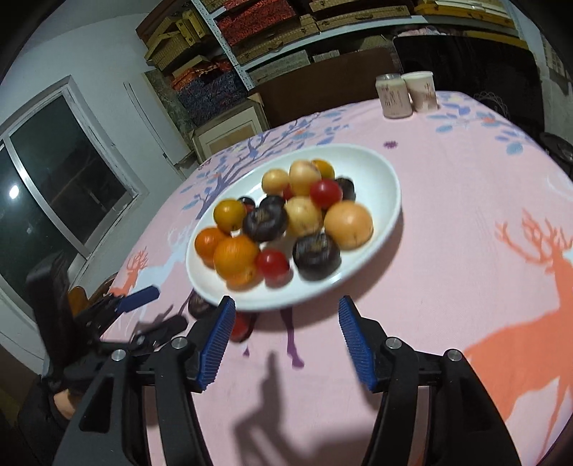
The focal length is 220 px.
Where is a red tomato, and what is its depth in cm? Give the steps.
Pixel: (325, 191)
Opposite edges: (312, 200), (338, 185)
Size in pixels = √((338 - 312)² + (200 - 185)²) = 30 px
Real size ≈ 2.9 cm
Depth = focal length · real size / size in pixels = 220 · 2.9 / 30 = 21.3 cm
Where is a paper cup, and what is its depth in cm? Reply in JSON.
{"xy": [420, 81], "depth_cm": 27.9}
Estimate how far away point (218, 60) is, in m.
1.344
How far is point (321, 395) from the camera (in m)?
0.125
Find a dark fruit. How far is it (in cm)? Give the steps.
Pixel: (267, 222)
Opposite edges: (242, 230), (287, 217)
Size in pixels = √((287 - 242)² + (230 - 217)²) = 47 px
Real size ≈ 4.4 cm
Depth = focal length · real size / size in pixels = 220 · 4.4 / 47 = 20.6 cm
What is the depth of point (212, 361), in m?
0.077
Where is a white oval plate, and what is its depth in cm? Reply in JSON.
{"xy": [375, 178], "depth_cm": 22.4}
